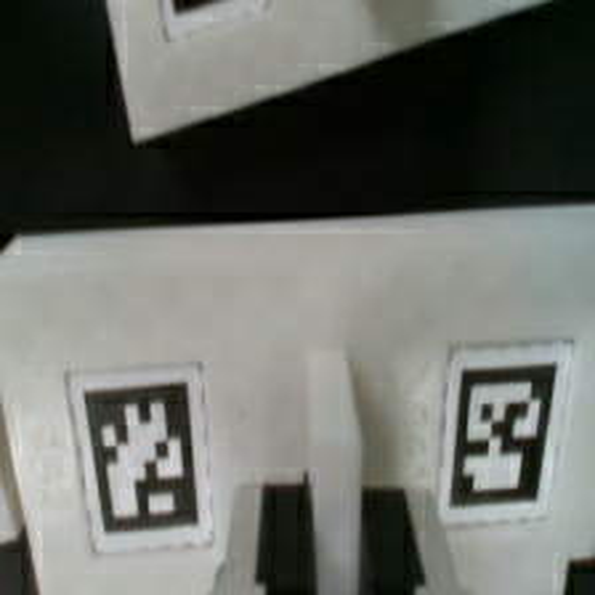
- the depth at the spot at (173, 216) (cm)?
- ~13.4 centimeters
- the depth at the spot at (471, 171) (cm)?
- ~13.5 centimeters
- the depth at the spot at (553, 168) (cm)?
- ~13.5 centimeters
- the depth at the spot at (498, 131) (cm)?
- ~13.3 centimeters
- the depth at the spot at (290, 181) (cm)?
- ~13.3 centimeters
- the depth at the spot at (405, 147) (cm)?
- ~13.3 centimeters
